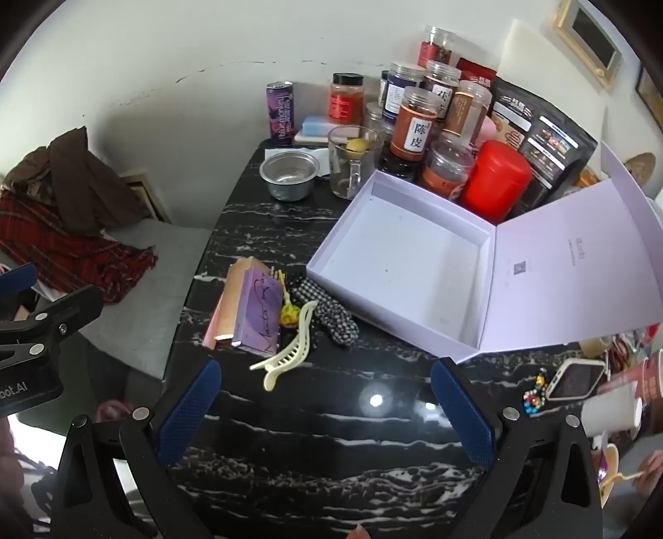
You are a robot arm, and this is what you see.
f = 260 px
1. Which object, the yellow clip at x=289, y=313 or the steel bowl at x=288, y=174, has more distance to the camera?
the steel bowl
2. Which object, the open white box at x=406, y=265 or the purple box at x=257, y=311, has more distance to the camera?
the open white box
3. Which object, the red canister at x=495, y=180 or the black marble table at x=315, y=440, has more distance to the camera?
the red canister
